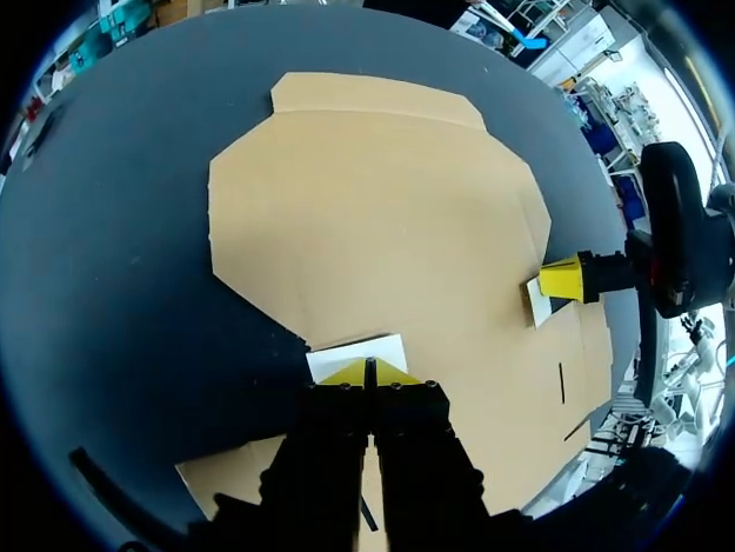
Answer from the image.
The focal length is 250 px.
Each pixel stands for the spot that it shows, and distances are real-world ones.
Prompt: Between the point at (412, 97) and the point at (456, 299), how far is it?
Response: It's about 16 cm.

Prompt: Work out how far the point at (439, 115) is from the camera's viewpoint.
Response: Estimated at 17 cm.

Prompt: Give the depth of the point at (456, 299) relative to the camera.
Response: Approximately 14 cm.

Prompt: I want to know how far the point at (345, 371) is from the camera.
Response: 10 cm, roughly.

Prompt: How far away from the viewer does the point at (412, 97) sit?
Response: 16 cm, roughly.

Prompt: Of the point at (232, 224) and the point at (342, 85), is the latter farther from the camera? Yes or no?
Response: yes

